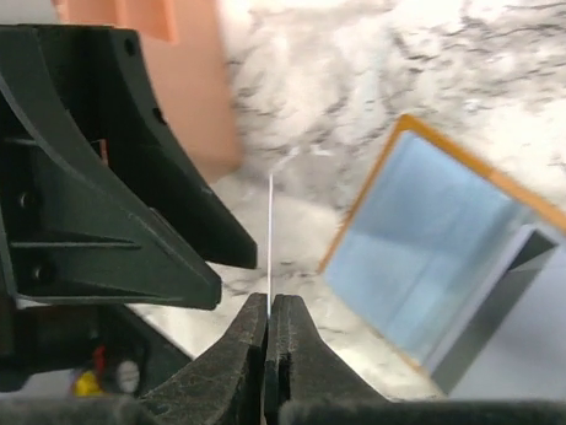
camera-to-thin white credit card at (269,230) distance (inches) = 14
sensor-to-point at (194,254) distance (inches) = 8
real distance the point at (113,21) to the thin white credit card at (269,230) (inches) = 8
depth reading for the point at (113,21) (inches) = 16
